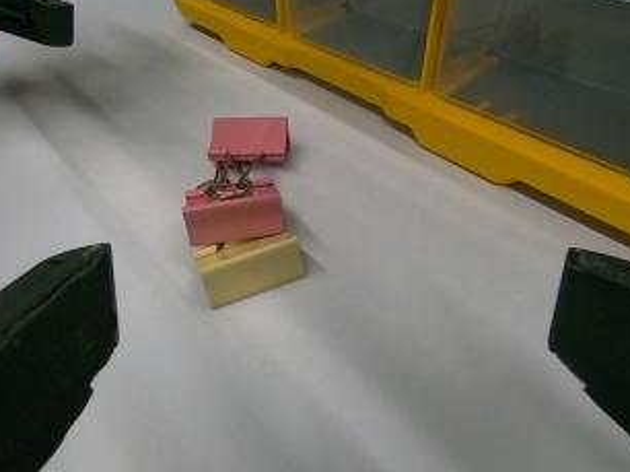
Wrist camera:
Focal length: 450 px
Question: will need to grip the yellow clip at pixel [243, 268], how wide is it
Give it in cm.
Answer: 2 cm.

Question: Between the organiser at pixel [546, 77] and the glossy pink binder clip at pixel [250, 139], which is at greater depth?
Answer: The glossy pink binder clip.

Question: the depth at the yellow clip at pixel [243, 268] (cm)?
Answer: 18 cm.

